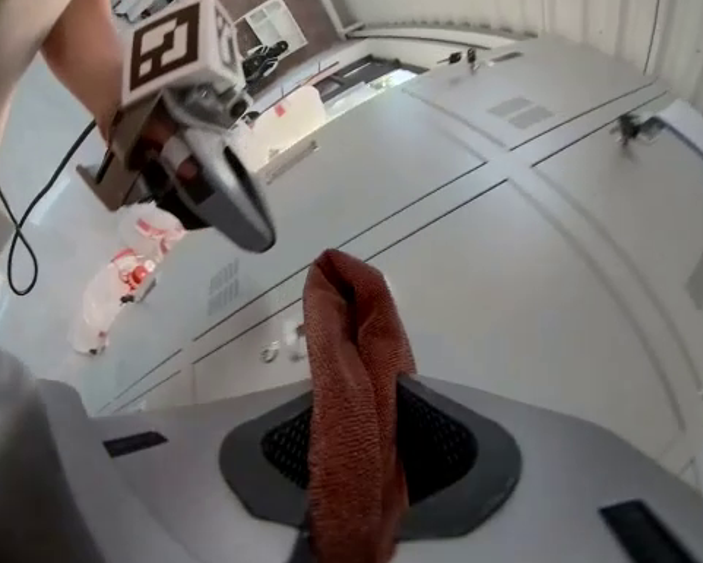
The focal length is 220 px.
| the door panel near (550, 253) depth estimate | 12.9 cm |
| pixel (333, 344) depth estimate | 10.0 cm |
| pixel (497, 357) depth estimate | 12.6 cm |
| pixel (310, 337) depth estimate | 10.4 cm |
| pixel (215, 360) depth estimate | 24.4 cm |
